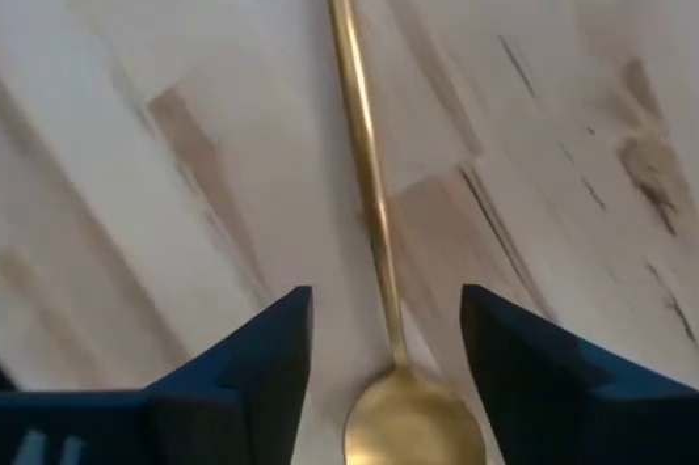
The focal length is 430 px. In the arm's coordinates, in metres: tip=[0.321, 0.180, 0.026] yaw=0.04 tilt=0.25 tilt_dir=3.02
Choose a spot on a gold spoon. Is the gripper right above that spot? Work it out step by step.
Gold spoon: at (377, 216)
Where the gripper would land: (409, 252)
Offset right in the picture ≈ -0.011 m
Offset up in the picture ≈ 0.011 m
Picture right, in the arm's axes = (cos(yaw), sin(yaw)) = (cos(0.04), sin(0.04)) = (0.999, 0.040)
Picture up, in the arm's axes = (-sin(yaw), cos(yaw)) = (-0.040, 0.999)
Move = offset right × picture right + offset up × picture up = -0.011 × (0.999, 0.040) + 0.011 × (-0.040, 0.999) = (-0.011, 0.011) m
New position = tip + move = (0.321, 0.180) + (-0.011, 0.011) = (0.310, 0.191) m
Distance to move = √((-0.011)² + 0.011²) = 0.016 m
Lined up (within 0.02 m)? 0.016 < 0.02, so yes
